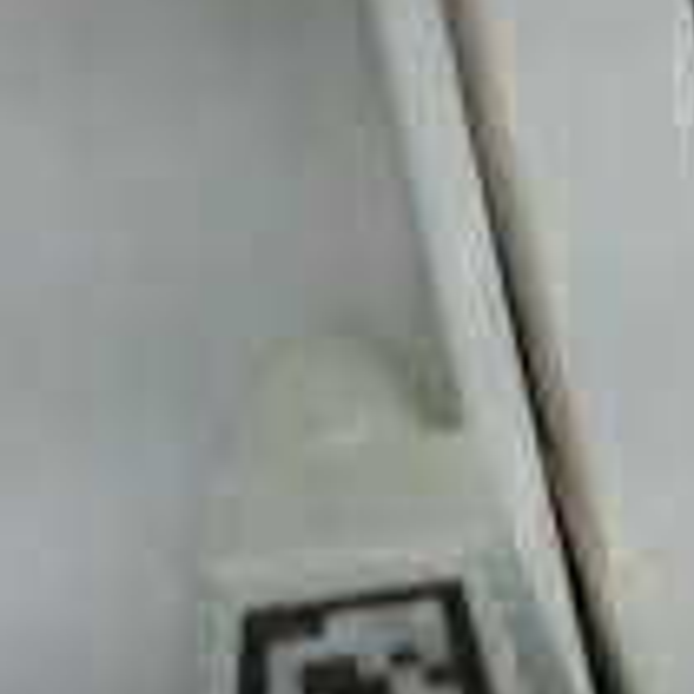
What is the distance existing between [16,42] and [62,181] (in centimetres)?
1.1

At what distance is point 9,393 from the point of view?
139mm

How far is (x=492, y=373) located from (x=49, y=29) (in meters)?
0.06

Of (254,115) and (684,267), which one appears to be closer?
(684,267)

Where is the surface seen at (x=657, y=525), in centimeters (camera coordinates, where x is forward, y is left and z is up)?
(11.9, -3.5, -1.1)

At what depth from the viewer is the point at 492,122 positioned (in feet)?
0.37

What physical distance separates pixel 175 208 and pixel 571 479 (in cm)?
5.5

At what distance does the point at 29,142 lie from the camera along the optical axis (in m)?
0.14

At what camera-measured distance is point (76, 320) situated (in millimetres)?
138

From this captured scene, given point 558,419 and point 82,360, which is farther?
point 82,360

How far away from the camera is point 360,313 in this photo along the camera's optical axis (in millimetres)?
141

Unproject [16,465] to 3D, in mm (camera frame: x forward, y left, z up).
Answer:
(140, 45, -9)

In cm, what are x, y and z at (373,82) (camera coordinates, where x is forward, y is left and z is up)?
(13.7, -0.3, 1.9)

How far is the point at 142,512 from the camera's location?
14.3 centimetres

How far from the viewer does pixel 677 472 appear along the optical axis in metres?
0.12

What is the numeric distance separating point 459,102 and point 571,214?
0.01 m

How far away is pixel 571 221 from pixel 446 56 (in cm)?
1.7

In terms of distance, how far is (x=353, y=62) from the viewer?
0.447 ft

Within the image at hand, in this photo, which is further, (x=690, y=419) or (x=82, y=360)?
(x=82, y=360)

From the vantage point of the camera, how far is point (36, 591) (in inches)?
5.63
